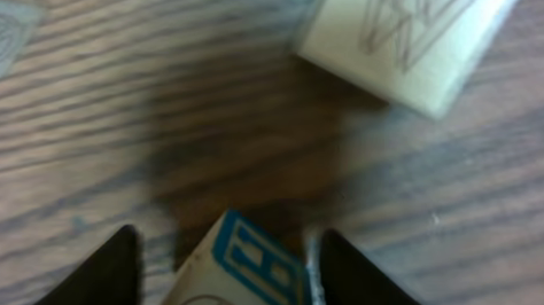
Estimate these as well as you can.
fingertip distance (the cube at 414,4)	6.9 centimetres
